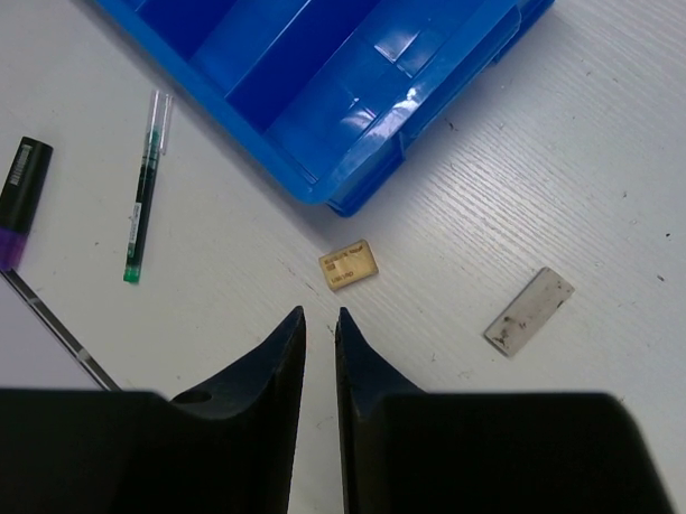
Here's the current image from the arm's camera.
[INFO] the surface at (341, 204)/the surface at (159, 142) farther from lens: the surface at (159, 142)
[INFO] measured depth of the white eraser at (528, 312): 0.255 m
[INFO] estimated depth of the beige eraser at (349, 265): 0.278 m
[INFO] the surface at (147, 365) depth estimate: 0.319 m
[INFO] the surface at (445, 58) camera depth: 0.202 m
[INFO] depth of the surface at (206, 49): 0.316 m
[INFO] estimated 3D distance, the beige eraser at (349, 265) to the white eraser at (528, 312): 0.110 m
[INFO] viewer distance to the surface at (213, 402): 0.071 m
